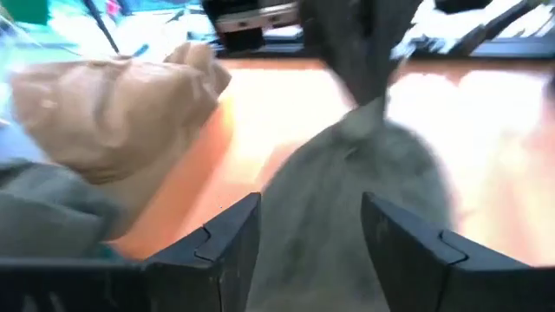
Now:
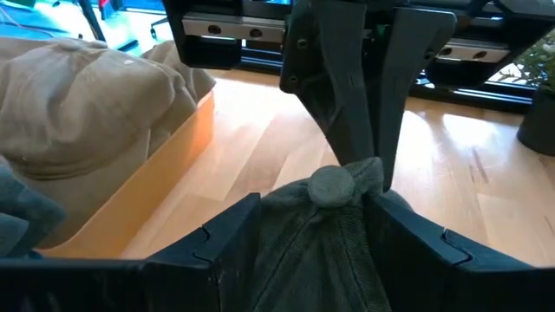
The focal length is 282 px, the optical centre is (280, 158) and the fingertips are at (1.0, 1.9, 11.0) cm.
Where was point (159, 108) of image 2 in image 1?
[187, 107]
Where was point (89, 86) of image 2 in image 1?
[125, 95]
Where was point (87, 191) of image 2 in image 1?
[138, 189]
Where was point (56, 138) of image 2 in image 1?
[106, 144]
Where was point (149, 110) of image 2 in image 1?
[180, 110]
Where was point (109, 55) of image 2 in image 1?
[136, 64]
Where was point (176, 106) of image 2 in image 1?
[201, 103]
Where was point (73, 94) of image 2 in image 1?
[113, 104]
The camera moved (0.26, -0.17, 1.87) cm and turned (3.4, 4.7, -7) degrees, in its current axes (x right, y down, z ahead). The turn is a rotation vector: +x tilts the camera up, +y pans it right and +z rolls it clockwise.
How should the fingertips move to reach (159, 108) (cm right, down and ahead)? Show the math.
In image 1: (187, 107)
Lens distortion: small
With the camera's turn undone = (187, 107) rotated by (-3.4, -4.7, 7) degrees = (168, 110)
Disparity in x = 168 - 159 = 9 px, too small to triangulate
Estimated depth: about 27.7 cm
Right of the camera = (x - centre x) * depth / focal length = (159 - 280) * 27.7 / 282 = -11.9 cm
Down from the camera = (y - centre y) * depth / focal length = (108 - 158) * 27.7 / 282 = -4.9 cm
Offset = (right, down, depth) - fingertips = (-11.9, -4.9, 27.7) - (1.0, 1.9, 11.0) = (-12.9, -6.8, 16.7) cm
Is that point where the fingertips would close? no
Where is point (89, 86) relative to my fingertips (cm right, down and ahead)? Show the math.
In image 1: (125, 95)
Lens distortion: small, but the point shifts too little to triangulate reliably
Estimated depth: about 24.2 cm
Right of the camera: about -16.6 cm
Down from the camera: about -6.3 cm
Offset = (right, down, depth) - fingertips = (-16.6, -6.3, 24.2) - (1.0, 1.9, 11.0) = (-17.6, -8.2, 13.2) cm
Is that point where the fingertips would close? no
